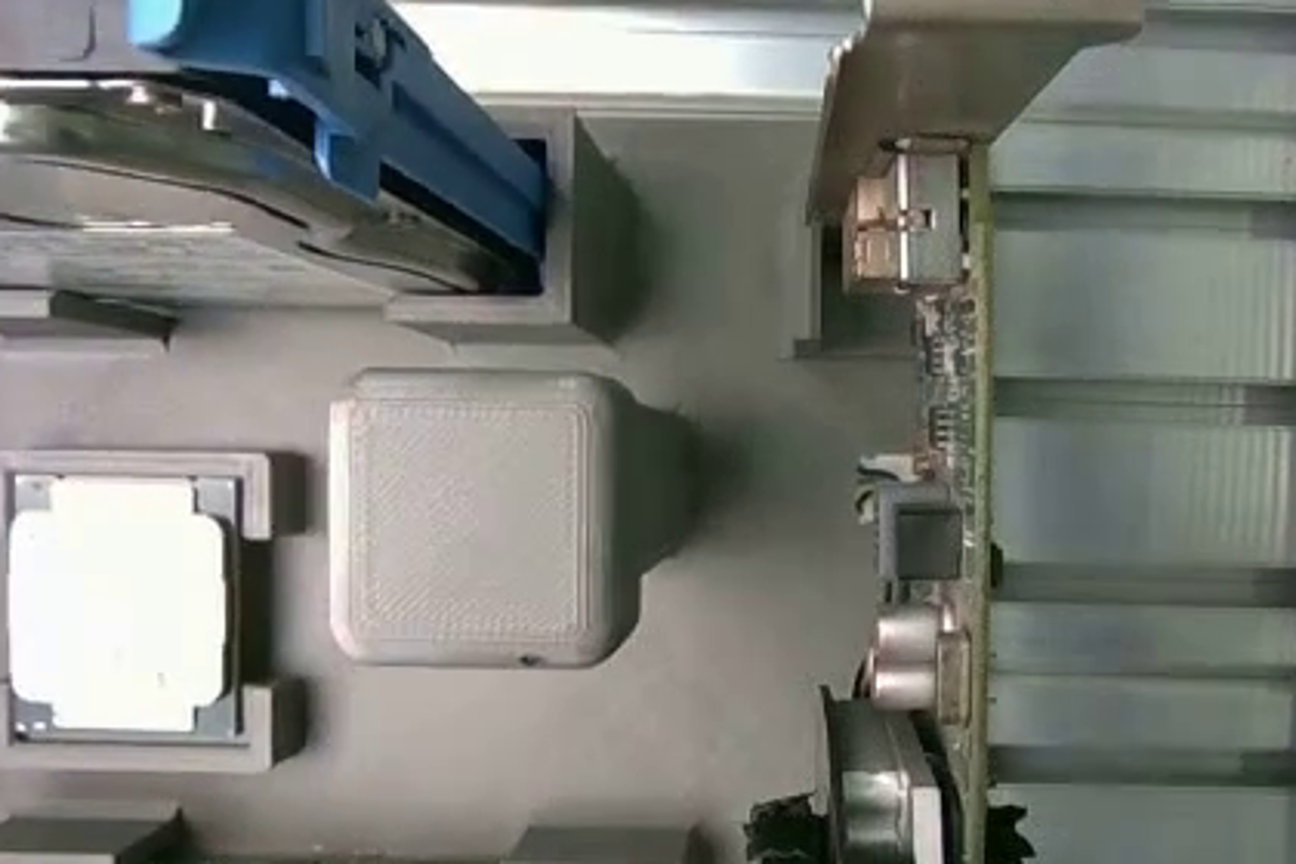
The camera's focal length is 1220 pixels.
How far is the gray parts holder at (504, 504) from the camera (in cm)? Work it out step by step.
Physical size ≈ 2.8 cm
Edges: (507, 374), (507, 664)
Size in the image = 664 - 374 = 290 px
Distance = focal length · physical size / size in the image = 1220 · 2.8 / 290 = 11.8 cm
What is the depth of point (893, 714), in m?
0.15
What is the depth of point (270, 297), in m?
0.23
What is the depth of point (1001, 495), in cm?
26.3
